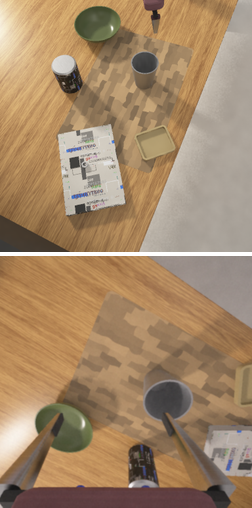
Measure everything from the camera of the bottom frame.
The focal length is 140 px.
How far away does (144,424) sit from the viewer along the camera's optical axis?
38.7 centimetres

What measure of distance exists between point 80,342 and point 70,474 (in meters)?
0.48

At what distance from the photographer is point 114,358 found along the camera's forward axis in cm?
32.0

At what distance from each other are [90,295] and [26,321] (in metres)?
0.16

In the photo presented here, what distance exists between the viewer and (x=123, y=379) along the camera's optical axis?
33.9 centimetres

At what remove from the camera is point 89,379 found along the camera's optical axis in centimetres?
33.9

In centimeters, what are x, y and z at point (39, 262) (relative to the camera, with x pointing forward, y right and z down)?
(25.0, -17.3, -23.6)

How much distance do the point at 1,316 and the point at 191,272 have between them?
1186 mm

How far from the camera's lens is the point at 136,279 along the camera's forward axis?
10.38 inches

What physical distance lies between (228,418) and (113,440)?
1.013 feet

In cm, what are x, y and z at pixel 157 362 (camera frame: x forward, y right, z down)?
(32.3, 6.9, -4.4)

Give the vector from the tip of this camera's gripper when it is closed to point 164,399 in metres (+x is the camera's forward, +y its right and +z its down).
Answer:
(0.161, 0.097, 0.002)

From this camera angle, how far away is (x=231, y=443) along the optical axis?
0.38 metres

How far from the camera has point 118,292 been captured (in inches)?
10.68

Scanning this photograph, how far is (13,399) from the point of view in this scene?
1.200ft

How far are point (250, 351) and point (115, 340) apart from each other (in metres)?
0.28

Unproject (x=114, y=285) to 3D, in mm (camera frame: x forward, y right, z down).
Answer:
(267, -24, -189)

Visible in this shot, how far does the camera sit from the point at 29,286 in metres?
0.26

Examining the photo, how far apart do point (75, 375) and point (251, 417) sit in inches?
17.63

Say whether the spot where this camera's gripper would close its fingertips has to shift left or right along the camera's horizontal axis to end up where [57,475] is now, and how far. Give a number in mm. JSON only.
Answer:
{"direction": "left", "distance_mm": 244}

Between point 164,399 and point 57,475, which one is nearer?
point 164,399
